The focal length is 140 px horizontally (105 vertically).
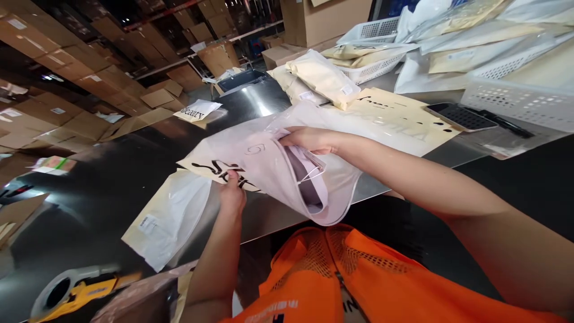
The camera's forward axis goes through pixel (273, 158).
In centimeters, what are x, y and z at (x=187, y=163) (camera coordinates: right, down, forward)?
(-16.2, 1.3, 26.6)

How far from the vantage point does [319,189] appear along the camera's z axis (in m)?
0.215

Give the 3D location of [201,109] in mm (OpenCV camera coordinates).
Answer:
(-454, -415, 893)

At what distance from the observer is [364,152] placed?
202mm

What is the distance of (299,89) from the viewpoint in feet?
2.037

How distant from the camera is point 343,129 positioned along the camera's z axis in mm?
460

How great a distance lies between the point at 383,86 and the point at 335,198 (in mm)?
845

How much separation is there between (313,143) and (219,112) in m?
0.918

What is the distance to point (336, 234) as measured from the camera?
1.206 feet

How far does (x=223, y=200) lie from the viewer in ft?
0.939

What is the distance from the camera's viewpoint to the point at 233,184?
0.286 metres

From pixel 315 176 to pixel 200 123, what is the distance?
3.122ft

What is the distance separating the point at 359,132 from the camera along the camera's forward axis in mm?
434

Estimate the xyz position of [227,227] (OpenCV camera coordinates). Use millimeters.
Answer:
(-91, 182, 282)

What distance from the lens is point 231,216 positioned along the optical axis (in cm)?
28.6
